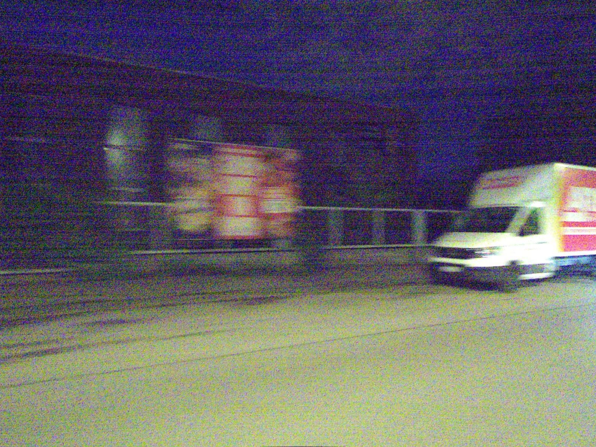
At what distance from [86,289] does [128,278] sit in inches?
48.9

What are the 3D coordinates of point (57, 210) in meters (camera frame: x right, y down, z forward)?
(-5.52, -0.28, 8.53)

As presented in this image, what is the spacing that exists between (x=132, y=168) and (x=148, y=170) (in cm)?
67

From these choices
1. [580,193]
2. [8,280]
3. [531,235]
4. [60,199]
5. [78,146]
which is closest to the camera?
[8,280]

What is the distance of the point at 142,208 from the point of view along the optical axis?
15.3 m

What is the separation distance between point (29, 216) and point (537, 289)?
38.9 ft

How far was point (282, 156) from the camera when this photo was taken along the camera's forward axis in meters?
10.9

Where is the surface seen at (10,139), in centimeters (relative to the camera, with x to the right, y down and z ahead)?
(-1053, -295, 1365)

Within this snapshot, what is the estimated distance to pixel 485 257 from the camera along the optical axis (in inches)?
339

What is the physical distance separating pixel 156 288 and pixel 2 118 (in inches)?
425

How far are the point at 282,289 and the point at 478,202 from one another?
240 inches

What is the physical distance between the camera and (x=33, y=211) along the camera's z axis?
8188 millimetres

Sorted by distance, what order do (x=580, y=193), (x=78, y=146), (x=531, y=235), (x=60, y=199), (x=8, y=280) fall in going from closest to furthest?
(x=8, y=280), (x=60, y=199), (x=531, y=235), (x=580, y=193), (x=78, y=146)

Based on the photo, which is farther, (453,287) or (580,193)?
(580,193)

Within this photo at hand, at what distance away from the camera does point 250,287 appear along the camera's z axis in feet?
26.4

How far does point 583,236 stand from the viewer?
10187mm

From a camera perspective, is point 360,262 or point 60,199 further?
point 360,262

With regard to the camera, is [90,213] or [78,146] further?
[78,146]

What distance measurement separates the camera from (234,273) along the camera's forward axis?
948 centimetres

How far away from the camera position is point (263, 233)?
1073 centimetres

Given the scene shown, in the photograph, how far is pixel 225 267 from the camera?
9.78 m

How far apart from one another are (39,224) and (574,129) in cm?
1829

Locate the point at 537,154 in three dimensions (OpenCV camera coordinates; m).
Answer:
(11.15, -3.11, 16.90)
